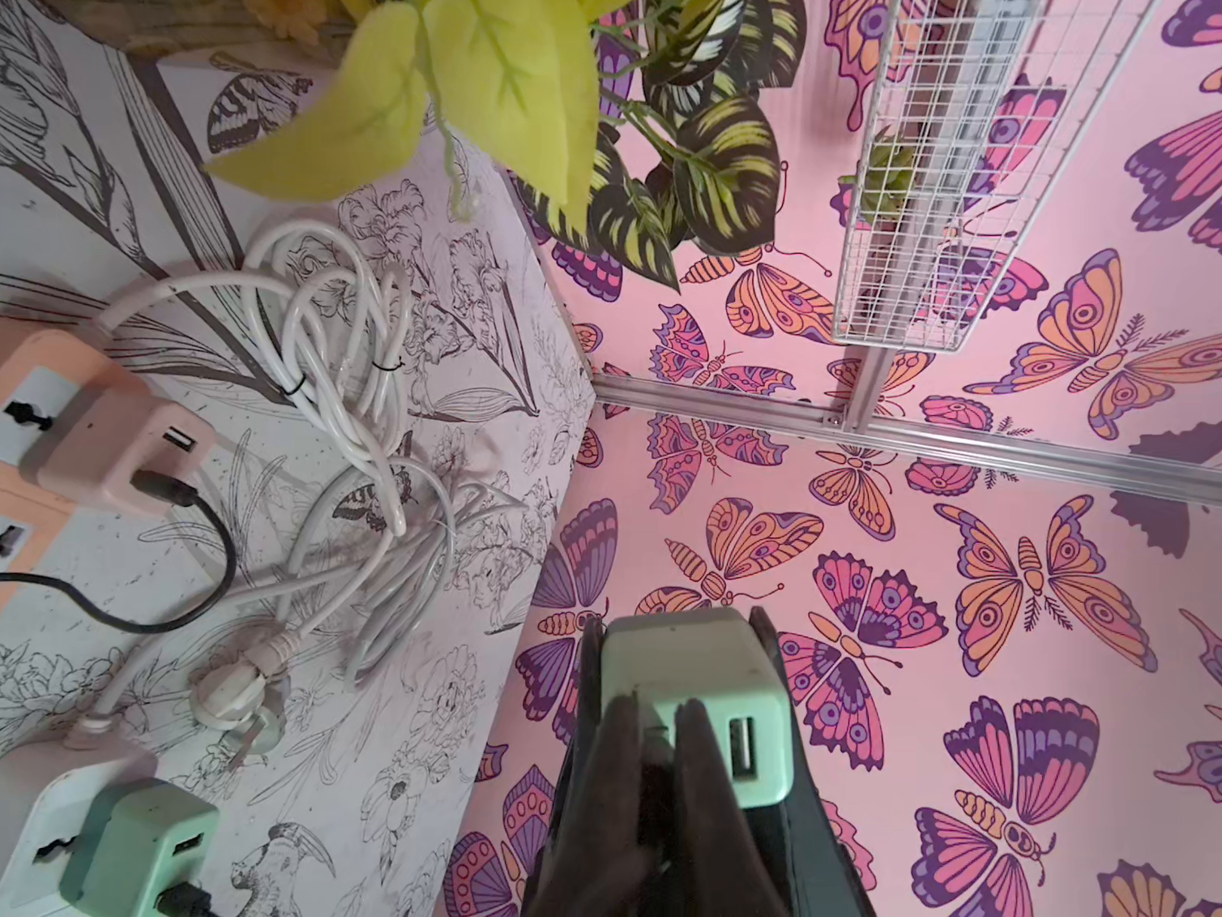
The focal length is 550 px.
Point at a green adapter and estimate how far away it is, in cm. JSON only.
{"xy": [141, 847], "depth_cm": 23.1}
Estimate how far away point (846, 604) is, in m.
0.718
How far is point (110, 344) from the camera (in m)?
0.250
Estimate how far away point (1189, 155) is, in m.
0.408
